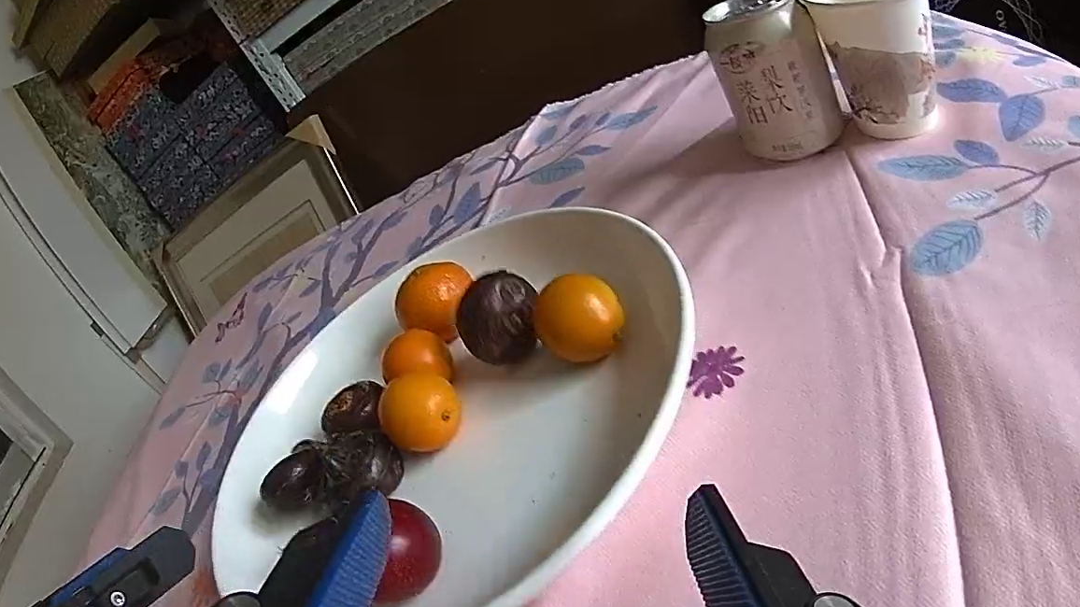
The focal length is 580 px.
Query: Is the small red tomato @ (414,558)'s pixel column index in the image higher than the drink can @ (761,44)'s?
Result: no
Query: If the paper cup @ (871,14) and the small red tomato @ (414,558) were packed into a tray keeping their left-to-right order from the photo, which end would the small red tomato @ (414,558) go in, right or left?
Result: left
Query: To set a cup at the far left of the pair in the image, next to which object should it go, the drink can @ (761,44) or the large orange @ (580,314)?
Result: the large orange
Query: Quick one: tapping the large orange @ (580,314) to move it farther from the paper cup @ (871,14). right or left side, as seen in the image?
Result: right
